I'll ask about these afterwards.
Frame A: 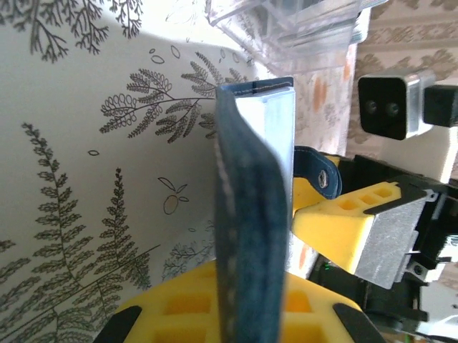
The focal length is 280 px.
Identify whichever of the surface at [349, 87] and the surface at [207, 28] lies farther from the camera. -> the surface at [349, 87]
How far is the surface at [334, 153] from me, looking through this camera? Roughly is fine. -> 49cm
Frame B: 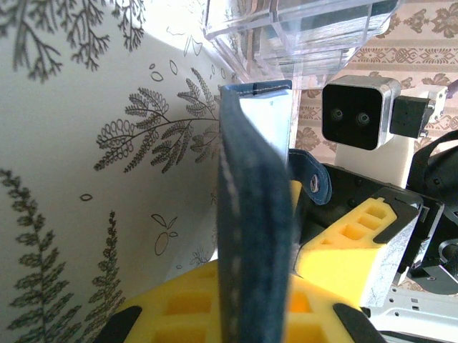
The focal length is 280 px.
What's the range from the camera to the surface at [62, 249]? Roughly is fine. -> 6cm
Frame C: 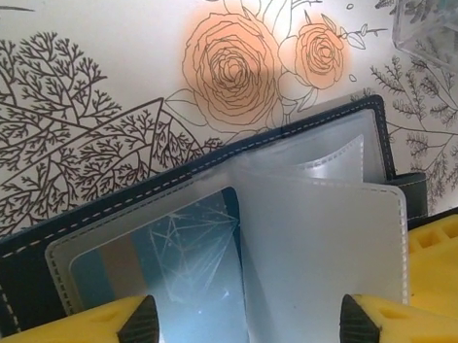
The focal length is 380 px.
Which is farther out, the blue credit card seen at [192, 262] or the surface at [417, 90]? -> the surface at [417, 90]
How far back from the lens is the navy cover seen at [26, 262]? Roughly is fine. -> 10cm
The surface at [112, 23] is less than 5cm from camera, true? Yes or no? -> no
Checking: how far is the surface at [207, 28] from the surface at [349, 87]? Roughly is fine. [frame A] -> 52cm
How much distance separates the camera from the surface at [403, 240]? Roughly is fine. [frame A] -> 15cm
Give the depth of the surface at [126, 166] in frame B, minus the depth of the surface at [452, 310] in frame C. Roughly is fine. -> -7cm
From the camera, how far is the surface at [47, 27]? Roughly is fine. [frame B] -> 5cm
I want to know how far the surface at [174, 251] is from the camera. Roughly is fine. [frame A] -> 12cm
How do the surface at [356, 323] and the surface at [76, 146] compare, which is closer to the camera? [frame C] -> the surface at [356, 323]
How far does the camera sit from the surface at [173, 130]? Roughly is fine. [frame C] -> 12cm
